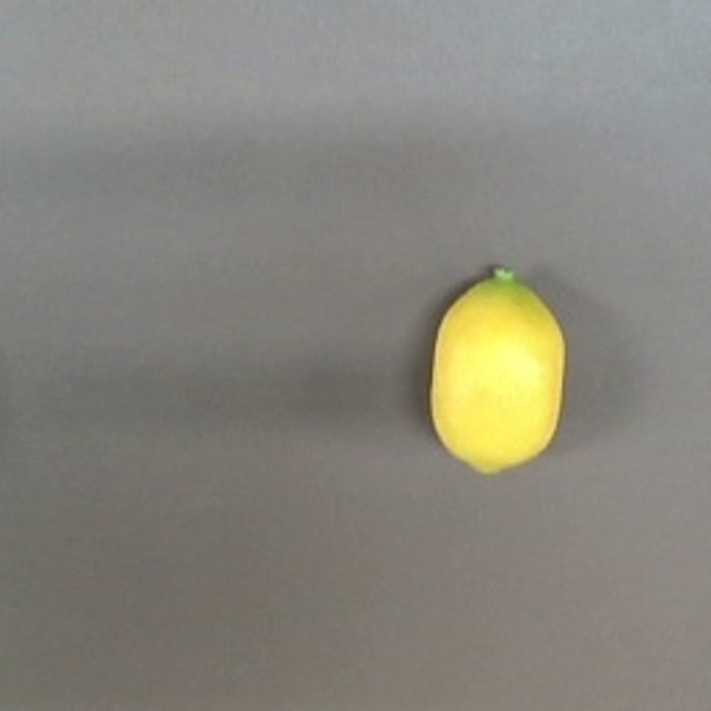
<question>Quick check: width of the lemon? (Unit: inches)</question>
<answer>2.3 inches</answer>
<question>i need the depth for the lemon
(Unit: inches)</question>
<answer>18.2 inches</answer>
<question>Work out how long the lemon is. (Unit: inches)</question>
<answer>3.6 inches</answer>
